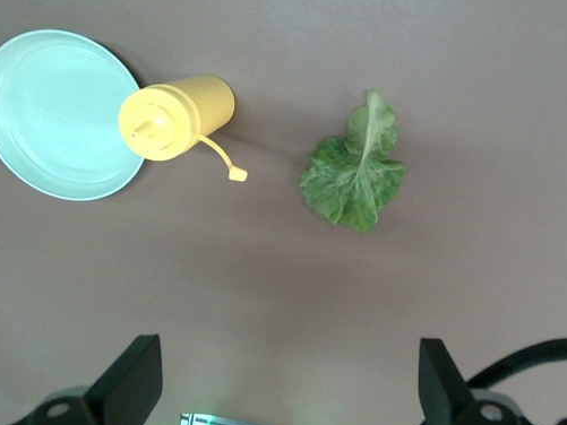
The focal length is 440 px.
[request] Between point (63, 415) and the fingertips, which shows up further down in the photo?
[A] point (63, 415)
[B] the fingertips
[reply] A
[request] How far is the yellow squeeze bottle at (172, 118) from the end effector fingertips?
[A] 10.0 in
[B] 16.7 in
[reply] A
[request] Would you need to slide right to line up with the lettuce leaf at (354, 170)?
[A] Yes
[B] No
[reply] A
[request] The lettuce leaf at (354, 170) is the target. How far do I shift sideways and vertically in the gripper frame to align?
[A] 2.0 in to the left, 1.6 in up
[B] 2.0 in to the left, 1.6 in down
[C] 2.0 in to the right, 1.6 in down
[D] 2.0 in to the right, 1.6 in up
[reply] D
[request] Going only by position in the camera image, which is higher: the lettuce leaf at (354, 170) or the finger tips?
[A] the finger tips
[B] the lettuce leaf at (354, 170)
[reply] B
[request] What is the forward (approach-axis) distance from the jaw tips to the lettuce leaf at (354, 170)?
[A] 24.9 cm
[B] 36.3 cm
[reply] B
